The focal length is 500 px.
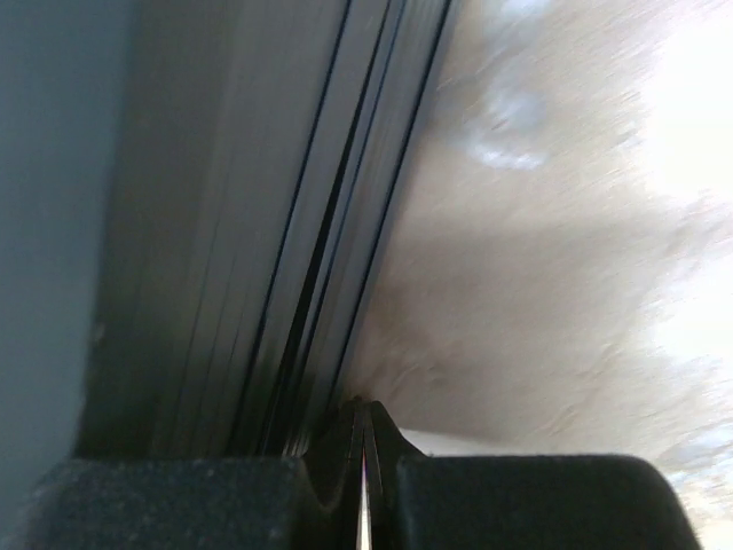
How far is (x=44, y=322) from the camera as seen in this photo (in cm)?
6.3

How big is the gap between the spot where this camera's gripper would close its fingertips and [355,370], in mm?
11

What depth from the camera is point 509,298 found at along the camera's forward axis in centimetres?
12.8

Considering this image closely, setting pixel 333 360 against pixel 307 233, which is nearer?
pixel 307 233

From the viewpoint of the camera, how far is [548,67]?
110 millimetres

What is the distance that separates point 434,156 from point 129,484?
107mm

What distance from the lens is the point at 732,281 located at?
10.9 centimetres

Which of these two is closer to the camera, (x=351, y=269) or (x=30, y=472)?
(x=30, y=472)

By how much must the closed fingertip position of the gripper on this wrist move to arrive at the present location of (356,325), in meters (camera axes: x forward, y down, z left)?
(-0.009, -0.024, 0.002)

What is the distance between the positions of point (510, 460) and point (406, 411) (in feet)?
0.388

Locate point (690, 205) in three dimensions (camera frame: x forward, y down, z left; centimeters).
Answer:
(10.8, -1.5, -7.1)

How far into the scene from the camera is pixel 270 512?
3.1cm

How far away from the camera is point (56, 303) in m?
0.062

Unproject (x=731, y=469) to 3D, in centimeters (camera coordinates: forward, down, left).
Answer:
(12.1, 4.8, -9.1)

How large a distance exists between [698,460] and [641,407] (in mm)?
19

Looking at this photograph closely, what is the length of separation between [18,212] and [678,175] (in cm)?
12.1

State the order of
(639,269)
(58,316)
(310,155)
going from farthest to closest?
(639,269) → (310,155) → (58,316)

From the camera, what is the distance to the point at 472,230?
4.98 inches

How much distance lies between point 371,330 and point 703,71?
9.9cm

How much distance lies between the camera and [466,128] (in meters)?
0.120

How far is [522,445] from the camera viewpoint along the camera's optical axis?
0.139m

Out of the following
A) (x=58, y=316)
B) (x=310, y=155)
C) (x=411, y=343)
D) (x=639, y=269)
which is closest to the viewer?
(x=58, y=316)

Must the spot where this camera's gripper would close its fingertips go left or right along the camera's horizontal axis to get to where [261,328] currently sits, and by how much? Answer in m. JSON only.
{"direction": "left", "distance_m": 0.020}

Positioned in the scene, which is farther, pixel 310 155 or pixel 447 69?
pixel 447 69

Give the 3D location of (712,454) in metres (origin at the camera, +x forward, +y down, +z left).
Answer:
(0.121, 0.045, -0.087)

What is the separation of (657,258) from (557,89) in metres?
0.045
